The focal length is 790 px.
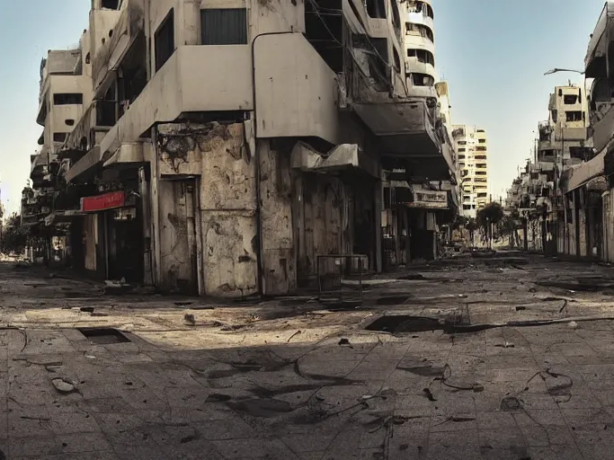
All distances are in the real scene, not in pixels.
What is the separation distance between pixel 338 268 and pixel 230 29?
8.39 m

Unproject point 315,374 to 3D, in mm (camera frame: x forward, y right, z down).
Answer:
(7796, 98, 1421)

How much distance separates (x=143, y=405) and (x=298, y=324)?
17.8 ft

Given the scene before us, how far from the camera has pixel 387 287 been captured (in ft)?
66.9

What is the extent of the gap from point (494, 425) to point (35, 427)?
10.9 ft

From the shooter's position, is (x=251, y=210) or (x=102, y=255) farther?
(x=102, y=255)

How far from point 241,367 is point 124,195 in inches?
700

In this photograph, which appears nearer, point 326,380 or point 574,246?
point 326,380

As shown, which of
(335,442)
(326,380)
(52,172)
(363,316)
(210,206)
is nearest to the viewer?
(335,442)

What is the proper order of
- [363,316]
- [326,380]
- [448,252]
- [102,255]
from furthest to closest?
[448,252] → [102,255] → [363,316] → [326,380]

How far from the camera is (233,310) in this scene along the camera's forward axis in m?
15.0

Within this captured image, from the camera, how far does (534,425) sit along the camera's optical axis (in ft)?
17.9

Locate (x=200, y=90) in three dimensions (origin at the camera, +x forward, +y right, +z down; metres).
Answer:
(18.42, -2.42, -3.20)

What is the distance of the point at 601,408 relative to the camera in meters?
5.81

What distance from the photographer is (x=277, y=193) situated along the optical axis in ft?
61.0

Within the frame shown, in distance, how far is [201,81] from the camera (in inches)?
726

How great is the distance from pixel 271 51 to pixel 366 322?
8.72 metres

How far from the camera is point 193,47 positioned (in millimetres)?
18593

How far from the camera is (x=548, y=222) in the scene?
2902 inches

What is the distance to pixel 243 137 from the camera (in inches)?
711

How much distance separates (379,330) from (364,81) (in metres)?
14.1

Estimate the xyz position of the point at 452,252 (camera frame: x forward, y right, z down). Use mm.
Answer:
(73541, 13796, 2169)
